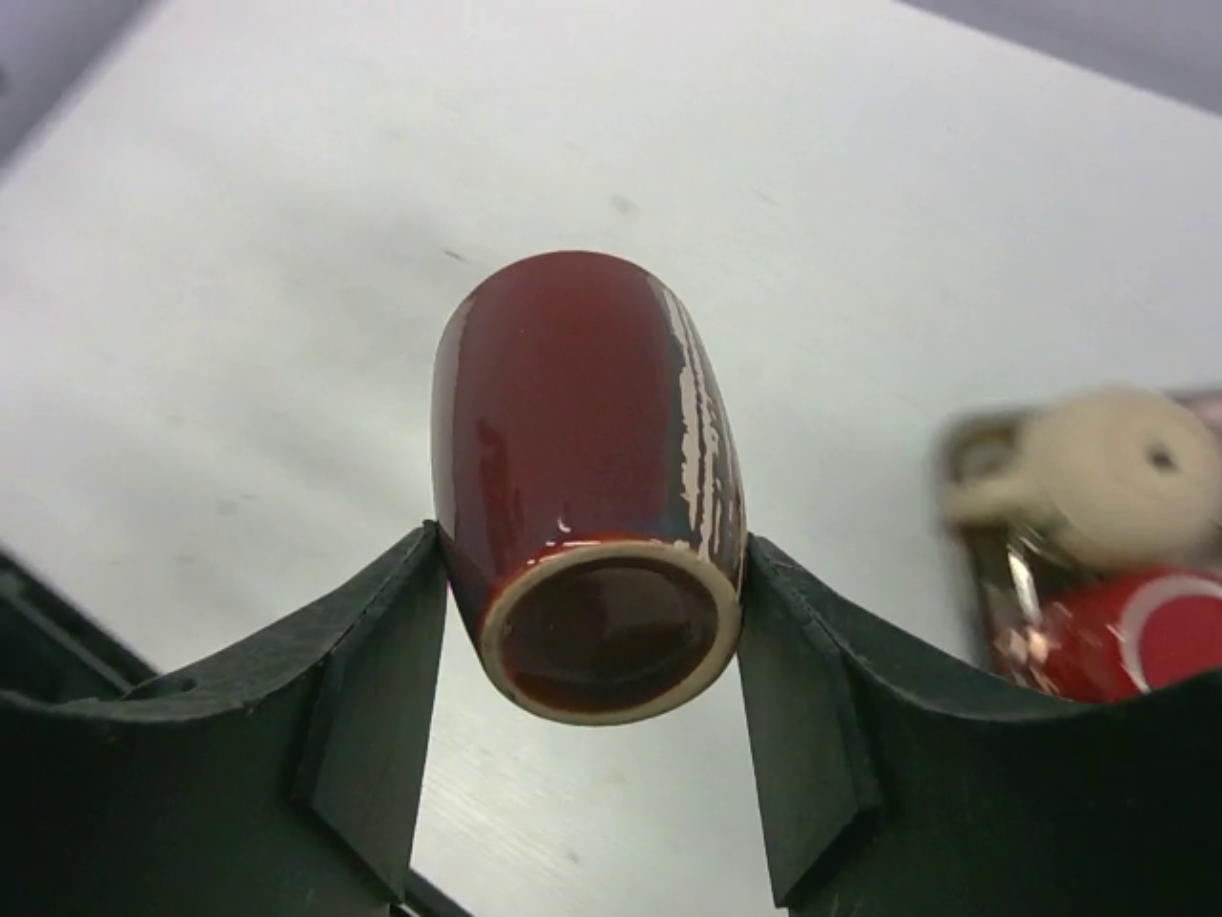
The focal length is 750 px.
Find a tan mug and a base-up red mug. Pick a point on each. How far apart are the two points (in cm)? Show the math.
Tan mug: pixel (1114, 469), depth ~ 37.4 cm
Base-up red mug: pixel (587, 488), depth ~ 11.4 cm
Difference across the image ~ 25.8 cm
Depth difference = 37.4 - 11.4 = 26.0 cm
Straight-line distance = sqrt(difference across the image**2 + depth difference**2) = sqrt(25.8**2 + 26.0**2) = 36.6 cm
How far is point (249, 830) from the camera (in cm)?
6.3
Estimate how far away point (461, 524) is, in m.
0.123
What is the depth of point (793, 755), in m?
0.101
